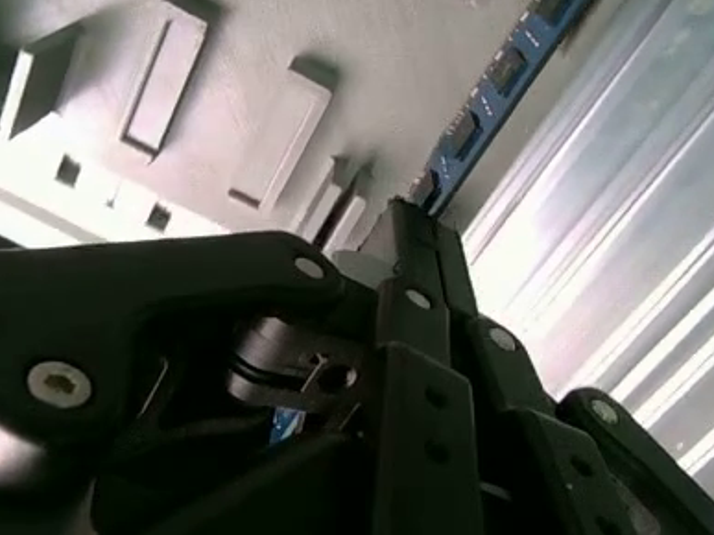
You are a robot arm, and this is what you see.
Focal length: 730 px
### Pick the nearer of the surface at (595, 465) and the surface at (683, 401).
The nearer one is the surface at (595, 465).

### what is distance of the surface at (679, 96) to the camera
Estimated at 26.9 cm.

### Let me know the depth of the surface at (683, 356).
It's about 32.3 cm away.

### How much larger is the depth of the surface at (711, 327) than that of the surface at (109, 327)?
Something like 23.1 cm.

